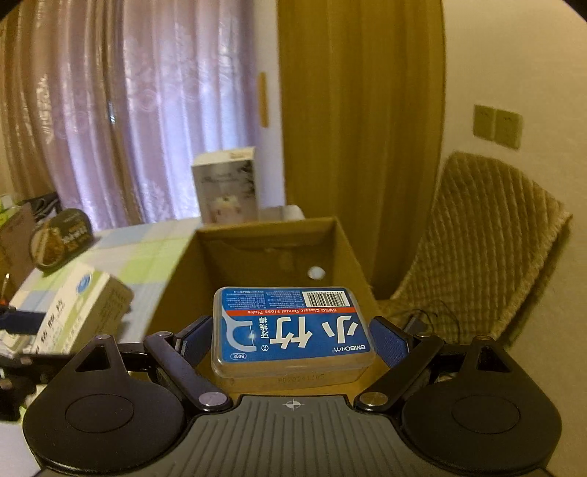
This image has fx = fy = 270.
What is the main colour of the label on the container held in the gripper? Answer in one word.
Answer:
Blue
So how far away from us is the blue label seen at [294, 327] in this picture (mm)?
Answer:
112 mm
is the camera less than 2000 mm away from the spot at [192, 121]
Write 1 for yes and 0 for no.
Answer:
1
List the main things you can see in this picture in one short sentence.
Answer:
There is a gripper, a labelled container, an open box, some smaller boxes, a table, curtains, a woven chair and wall switches.
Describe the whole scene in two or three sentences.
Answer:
A black gripper holds a rounded container over an open box on a table. Other small items stand on the table around the box. Behind them are curtains, a woven chair back and a pale wall with switches.
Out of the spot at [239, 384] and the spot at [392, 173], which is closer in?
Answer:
The spot at [239, 384]
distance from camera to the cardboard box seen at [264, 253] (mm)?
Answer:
411 mm
